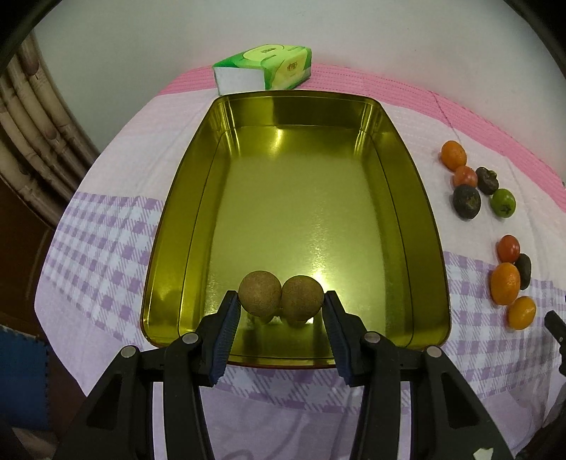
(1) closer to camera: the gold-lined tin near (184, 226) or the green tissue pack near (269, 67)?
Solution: The gold-lined tin
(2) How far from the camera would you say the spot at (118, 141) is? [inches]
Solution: 10.1 in
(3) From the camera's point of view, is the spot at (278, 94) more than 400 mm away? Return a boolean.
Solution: False
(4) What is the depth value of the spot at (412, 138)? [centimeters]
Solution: 22.4 cm
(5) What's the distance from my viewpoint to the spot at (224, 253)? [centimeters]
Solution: 16.5 cm
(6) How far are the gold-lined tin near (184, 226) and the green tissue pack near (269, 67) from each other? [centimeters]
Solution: 22.1 cm
